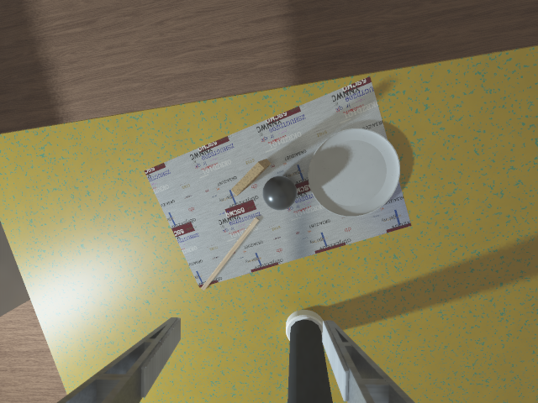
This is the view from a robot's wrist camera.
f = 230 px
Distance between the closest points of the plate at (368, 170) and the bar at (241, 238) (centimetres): 12.5
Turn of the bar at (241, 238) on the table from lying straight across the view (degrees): 53
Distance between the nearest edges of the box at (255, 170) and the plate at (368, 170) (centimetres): 7.5
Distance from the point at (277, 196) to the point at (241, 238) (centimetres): 14.9
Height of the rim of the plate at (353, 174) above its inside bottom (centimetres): 1.0
